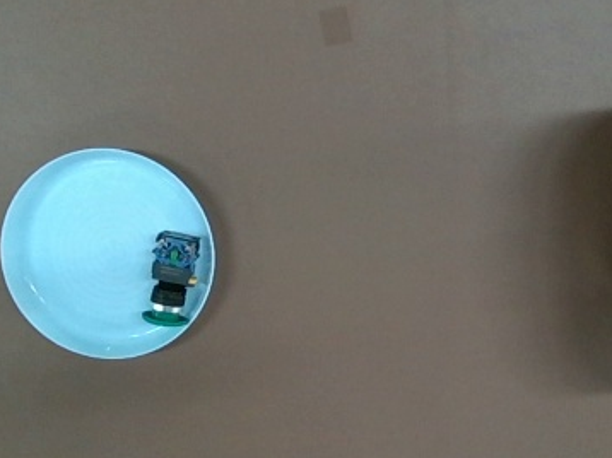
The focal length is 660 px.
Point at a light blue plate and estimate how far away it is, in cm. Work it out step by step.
Position in the image: (86, 219)
Endpoints: (107, 149), (107, 358)
Span in pixels = 358 - 149 = 209 px
Actual span ≈ 18.3 cm
Depth = focal length · actual span / span in pixels = 660 · 18.3 / 209 = 57.8 cm
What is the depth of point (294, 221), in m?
0.58
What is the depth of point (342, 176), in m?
0.57
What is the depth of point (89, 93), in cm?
56.4
